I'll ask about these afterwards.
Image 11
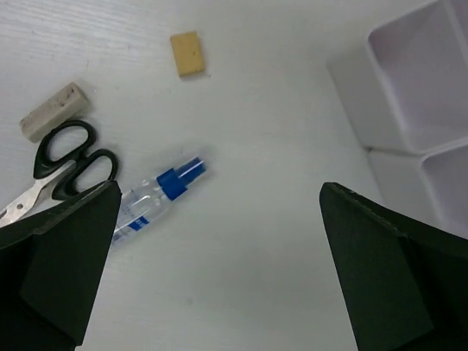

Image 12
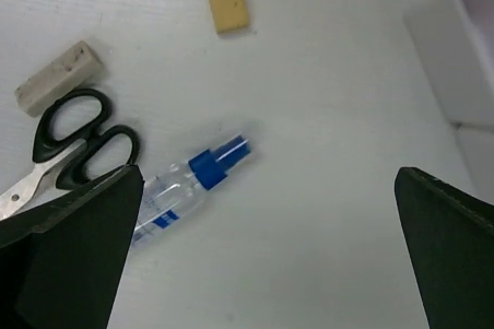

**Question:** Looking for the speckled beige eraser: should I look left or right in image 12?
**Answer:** Left

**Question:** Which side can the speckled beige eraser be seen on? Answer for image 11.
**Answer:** Left

